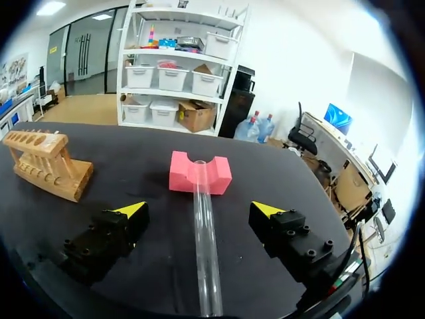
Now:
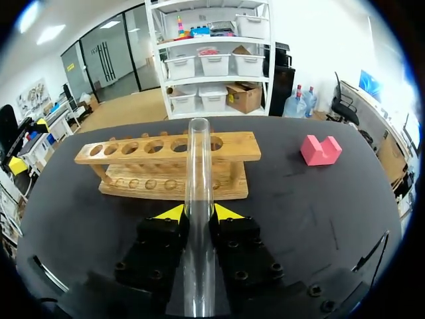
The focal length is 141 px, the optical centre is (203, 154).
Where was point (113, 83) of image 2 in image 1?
[84, 78]
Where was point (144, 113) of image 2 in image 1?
[101, 116]
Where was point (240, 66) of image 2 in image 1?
[195, 84]
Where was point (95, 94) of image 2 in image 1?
[65, 85]
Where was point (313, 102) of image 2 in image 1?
[269, 129]
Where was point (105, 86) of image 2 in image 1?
[77, 80]
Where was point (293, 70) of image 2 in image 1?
[253, 95]
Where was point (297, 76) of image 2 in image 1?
[255, 102]
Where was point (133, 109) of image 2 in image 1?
[93, 110]
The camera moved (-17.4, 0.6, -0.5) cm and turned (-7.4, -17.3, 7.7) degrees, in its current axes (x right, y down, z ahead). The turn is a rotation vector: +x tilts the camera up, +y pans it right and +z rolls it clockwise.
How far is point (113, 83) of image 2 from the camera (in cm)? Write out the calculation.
Same point in image 1: (84, 78)
Lens distortion: too large to triangulate
Depth by eye ≈ 272.3 cm
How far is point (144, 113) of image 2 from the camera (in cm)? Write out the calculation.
Same point in image 1: (101, 116)
Lens distortion: too large to triangulate
Depth by eye ≈ 207.9 cm
